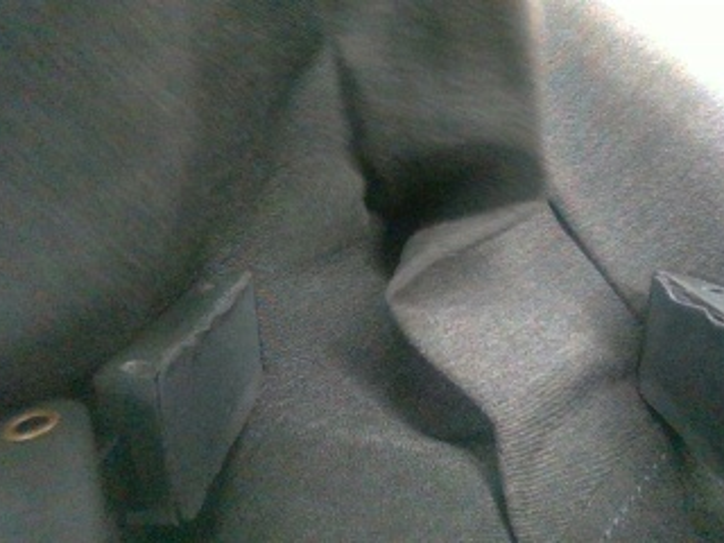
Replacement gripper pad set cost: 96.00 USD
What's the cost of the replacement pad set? 96.00 USD
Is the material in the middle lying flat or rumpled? It's rumpled, with raised folds and creases.
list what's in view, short Grey fabric, two dark blocky gripper fingers, a metal-rimmed hole
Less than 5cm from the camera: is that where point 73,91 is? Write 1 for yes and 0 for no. 0
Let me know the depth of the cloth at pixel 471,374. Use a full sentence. Measured from the camera, the cloth at pixel 471,374 is 9.3cm away.
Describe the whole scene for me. A close-up of dark grey woven fabric fills most of the view, bunched into folds with deep shadows. Two dark blocky pieces that look like gripper fingers come in from the lower left and the right edge, and a metal-rimmed hole shows in the bottom left corner. The top right corner is bright white.
